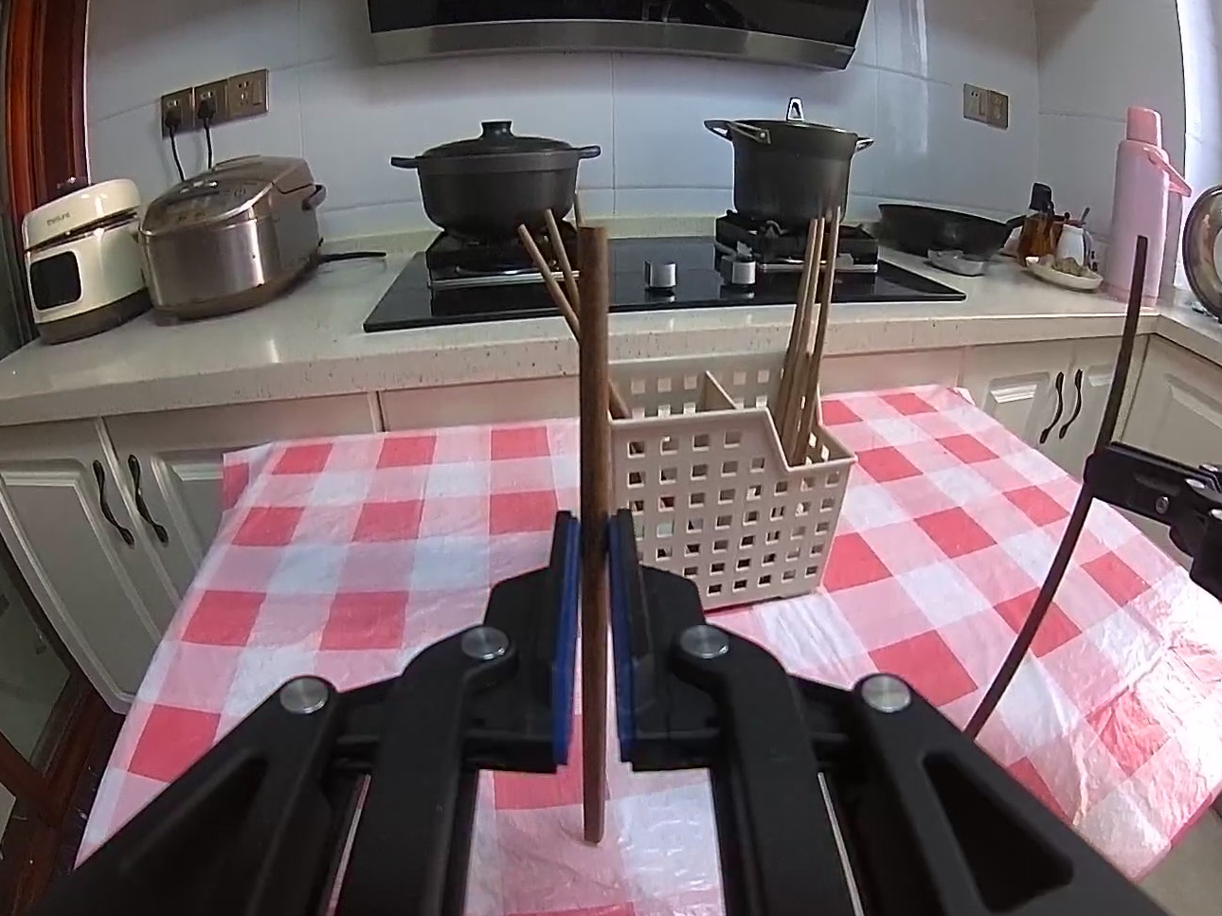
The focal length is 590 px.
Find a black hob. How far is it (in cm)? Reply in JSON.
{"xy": [409, 304], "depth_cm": 67.6}
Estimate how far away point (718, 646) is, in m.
0.075
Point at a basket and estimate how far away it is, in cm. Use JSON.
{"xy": [730, 517], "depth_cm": 32.0}
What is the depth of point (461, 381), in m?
0.565
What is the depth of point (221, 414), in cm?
55.2
